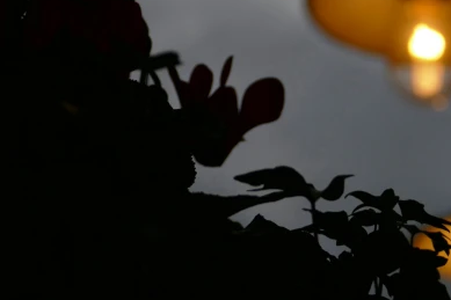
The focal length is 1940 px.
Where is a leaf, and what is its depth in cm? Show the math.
Position in the image: (230, 203)
Edge pixels: (195, 204), (284, 196)
Span in the image = sqrt((284 - 195)**2 + (204 - 196)**2) = 89 px
Real span ~ 5.1 cm
Depth = focal length * real span / span in the image = 1940 * 5.1 / 89 = 111.2 cm
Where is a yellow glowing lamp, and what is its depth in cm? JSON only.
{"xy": [426, 11], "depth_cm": 261.4}
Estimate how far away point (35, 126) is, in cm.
107.8
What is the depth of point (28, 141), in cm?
107.6
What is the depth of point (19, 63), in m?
1.10
